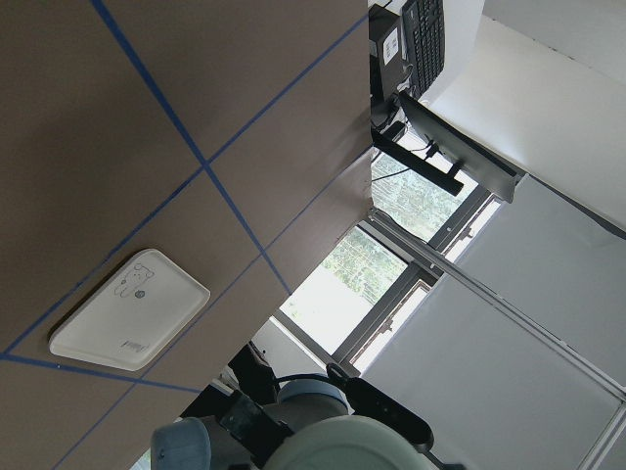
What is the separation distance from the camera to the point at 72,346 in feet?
2.423

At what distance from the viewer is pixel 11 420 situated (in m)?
0.737

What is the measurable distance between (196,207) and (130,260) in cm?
13.5

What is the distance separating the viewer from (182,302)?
0.924 metres

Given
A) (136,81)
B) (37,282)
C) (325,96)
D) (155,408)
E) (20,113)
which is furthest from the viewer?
(155,408)

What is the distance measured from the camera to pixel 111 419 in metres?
1.015

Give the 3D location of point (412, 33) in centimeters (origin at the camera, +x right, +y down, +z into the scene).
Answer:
(25.4, -52.1, 116.3)

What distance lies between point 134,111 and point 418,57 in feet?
3.126

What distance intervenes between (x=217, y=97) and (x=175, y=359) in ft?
2.230

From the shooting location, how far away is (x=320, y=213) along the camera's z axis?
3.906ft

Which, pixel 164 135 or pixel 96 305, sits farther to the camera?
pixel 96 305

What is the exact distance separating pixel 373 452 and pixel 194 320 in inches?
32.06

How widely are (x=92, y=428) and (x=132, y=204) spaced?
0.600 m

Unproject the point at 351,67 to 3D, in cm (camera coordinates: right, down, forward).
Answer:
(7.3, -32.2, 86.1)

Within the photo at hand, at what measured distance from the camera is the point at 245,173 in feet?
2.671

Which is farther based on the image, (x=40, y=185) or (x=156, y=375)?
(x=156, y=375)

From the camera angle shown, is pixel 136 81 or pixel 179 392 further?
pixel 179 392

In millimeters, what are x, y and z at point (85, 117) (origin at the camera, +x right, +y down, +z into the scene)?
(-253, -133, 505)

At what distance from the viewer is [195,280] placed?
881 mm

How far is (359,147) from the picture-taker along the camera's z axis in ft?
3.653

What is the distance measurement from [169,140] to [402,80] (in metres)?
0.770

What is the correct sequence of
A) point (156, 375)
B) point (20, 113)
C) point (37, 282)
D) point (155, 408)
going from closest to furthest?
1. point (20, 113)
2. point (37, 282)
3. point (156, 375)
4. point (155, 408)

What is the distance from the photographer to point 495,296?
53.87 inches
